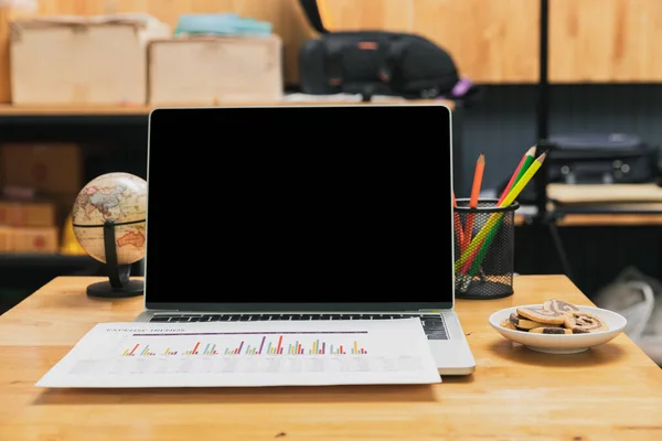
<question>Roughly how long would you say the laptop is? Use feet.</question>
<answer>Somewhere around 1 foot.</answer>
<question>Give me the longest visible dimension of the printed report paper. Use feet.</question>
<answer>Around 1 foot, longest side.</answer>
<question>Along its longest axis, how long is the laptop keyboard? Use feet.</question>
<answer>1 foot end to end.</answer>
